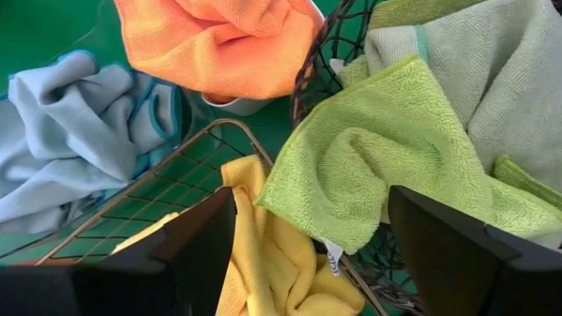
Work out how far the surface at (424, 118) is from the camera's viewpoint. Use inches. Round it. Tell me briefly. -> The camera depth at the surface at (424, 118) is 8 inches.
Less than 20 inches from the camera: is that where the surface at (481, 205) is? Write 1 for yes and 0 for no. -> 1
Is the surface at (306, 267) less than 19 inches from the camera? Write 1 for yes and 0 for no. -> 1
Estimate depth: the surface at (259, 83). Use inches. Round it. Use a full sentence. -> The surface at (259, 83) has a depth from the camera of 10 inches.
